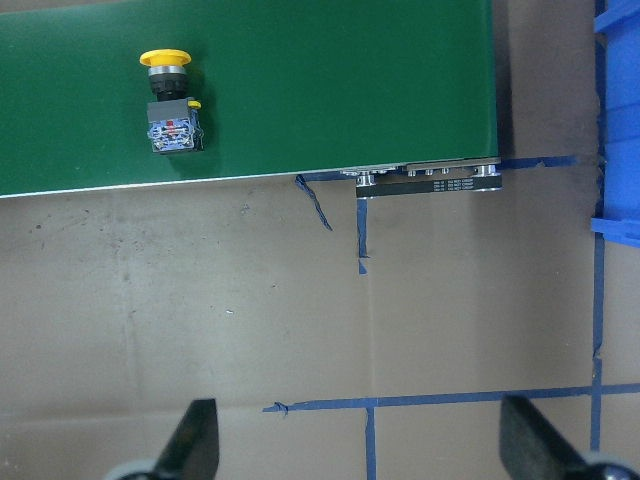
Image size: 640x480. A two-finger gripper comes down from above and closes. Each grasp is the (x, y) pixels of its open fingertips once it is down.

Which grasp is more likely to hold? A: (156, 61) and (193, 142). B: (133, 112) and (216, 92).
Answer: B

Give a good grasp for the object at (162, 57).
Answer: [[141, 108], [211, 99]]

